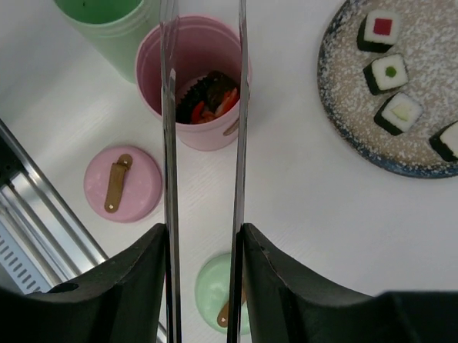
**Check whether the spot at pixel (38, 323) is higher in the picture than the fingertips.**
No.

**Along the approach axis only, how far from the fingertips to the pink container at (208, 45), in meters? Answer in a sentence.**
Along the tool axis, the pink container at (208, 45) sits beyond the tool tip by 0.245 meters.

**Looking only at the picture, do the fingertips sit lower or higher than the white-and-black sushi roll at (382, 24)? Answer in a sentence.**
The fingertips are lower in the picture.

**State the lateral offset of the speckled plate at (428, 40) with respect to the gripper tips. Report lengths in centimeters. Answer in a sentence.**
The lateral move that lines the hand up with the speckled plate at (428, 40) is 28.8 centimeters right.

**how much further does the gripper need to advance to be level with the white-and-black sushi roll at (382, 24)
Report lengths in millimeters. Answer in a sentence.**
The forward distance from the fingertips along the tool axis to the white-and-black sushi roll at (382, 24) is 312 millimeters.

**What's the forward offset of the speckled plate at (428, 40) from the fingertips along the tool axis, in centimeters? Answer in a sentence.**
The approach depth from the fingertips to the speckled plate at (428, 40) is about 31.6 centimeters.

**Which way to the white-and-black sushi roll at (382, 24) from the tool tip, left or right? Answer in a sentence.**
From the hand's current position, the white-and-black sushi roll at (382, 24) is to the right.

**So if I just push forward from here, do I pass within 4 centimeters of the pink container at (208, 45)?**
yes

